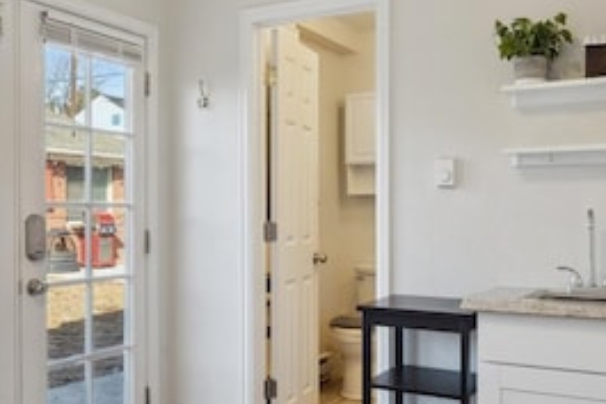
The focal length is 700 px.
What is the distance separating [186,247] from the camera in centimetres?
363

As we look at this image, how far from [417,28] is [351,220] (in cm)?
235

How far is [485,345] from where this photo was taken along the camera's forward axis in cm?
243

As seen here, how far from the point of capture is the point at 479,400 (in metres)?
2.45

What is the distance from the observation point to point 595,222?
271cm

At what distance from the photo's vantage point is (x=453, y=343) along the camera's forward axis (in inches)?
116

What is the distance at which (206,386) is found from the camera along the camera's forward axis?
3.56 meters

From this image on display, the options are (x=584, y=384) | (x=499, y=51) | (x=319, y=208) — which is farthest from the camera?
(x=319, y=208)

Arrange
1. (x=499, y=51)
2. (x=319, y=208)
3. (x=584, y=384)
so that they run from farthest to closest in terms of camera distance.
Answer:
1. (x=319, y=208)
2. (x=499, y=51)
3. (x=584, y=384)

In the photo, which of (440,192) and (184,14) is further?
(184,14)

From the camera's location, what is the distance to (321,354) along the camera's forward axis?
184 inches

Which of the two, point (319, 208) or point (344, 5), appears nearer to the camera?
point (344, 5)

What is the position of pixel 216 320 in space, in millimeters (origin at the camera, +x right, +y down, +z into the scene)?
(-448, 610, 3538)

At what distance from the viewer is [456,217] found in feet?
9.75

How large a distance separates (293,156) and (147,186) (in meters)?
0.81

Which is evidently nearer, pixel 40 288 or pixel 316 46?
pixel 40 288

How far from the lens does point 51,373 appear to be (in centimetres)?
299

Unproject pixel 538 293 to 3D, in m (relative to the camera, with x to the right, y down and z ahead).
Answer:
(0.89, 0.35, 2.64)

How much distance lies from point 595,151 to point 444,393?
1.06 metres

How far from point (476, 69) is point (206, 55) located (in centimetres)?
139

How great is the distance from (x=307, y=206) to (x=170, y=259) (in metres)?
0.85

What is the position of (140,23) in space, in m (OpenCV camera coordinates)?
(-0.82, -0.89, 3.48)

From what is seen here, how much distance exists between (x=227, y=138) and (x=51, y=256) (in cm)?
105
